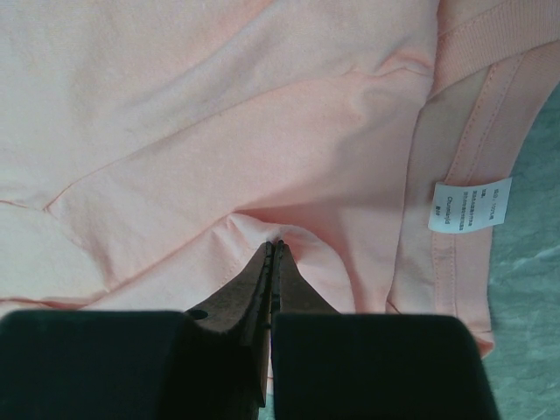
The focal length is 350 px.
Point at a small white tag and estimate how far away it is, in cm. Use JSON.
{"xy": [461, 209], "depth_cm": 16.3}
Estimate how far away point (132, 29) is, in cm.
16.0
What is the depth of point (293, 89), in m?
0.16
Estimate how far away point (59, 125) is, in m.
0.19
